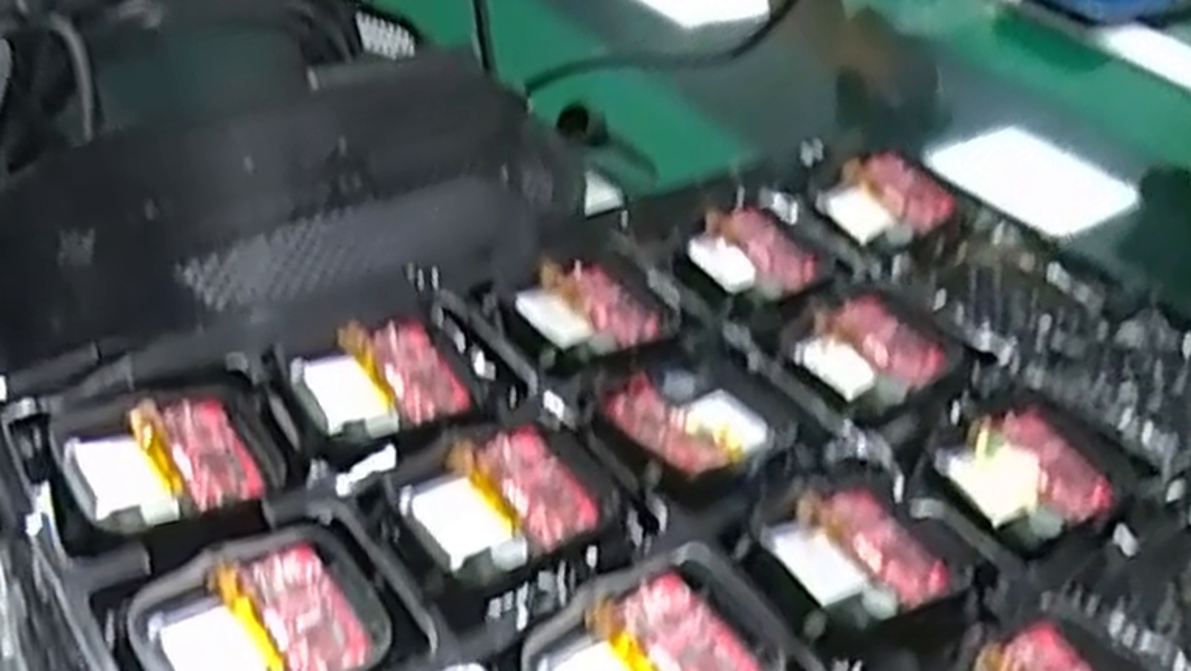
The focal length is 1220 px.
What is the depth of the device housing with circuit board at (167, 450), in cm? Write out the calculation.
Endpoints: (65, 483), (265, 426)
Physical span ≈ 4.4 cm
Span in pixels = √((265 - 65)² + (483 - 426)²) = 208 px
Depth = focal length × physical span / span in pixels = 1220 × 4.4 / 208 = 25.8 cm
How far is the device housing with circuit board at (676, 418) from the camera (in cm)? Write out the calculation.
Endpoints: (631, 371), (741, 473)
Physical span ≈ 3.5 cm
Span in pixels = √((741 - 631)² + (473 - 371)²) = 150 px
Depth = focal length × physical span / span in pixels = 1220 × 3.5 / 150 = 28.5 cm
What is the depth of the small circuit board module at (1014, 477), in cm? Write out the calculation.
Endpoints: (985, 413), (1093, 527)
Physical span ≈ 3.7 cm
Span in pixels = √((1093 - 985)² + (527 - 413)²) = 157 px
Depth = focal length × physical span / span in pixels = 1220 × 3.7 / 157 = 28.8 cm
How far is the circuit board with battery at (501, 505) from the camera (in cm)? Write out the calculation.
Endpoints: (417, 542), (589, 457)
Physical span ≈ 4.0 cm
Span in pixels = √((589 - 417)² + (542 - 457)²) = 192 px
Depth = focal length × physical span / span in pixels = 1220 × 4.0 / 192 = 25.4 cm
